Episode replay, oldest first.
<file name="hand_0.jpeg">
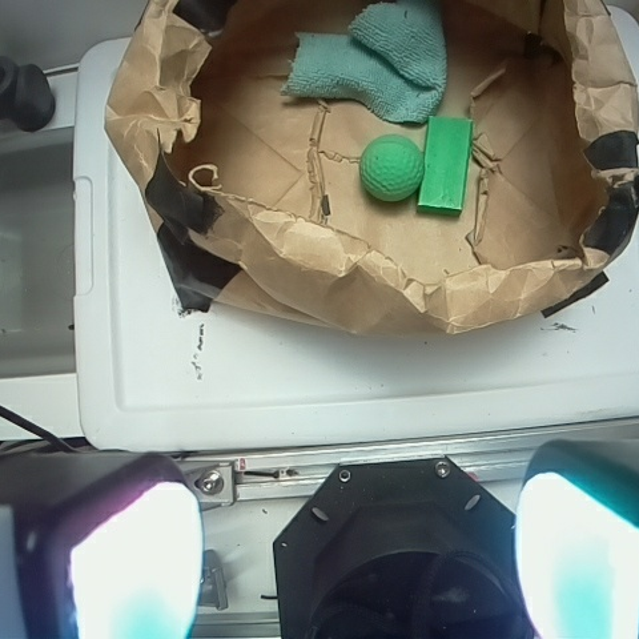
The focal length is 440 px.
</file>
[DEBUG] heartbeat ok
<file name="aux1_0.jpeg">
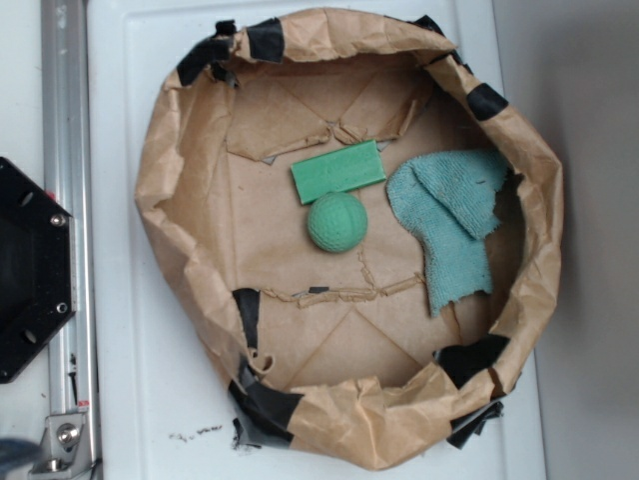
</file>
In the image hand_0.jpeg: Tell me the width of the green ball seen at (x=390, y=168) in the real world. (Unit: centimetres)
3.8
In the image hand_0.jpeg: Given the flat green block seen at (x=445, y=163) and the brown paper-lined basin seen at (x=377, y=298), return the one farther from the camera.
flat green block
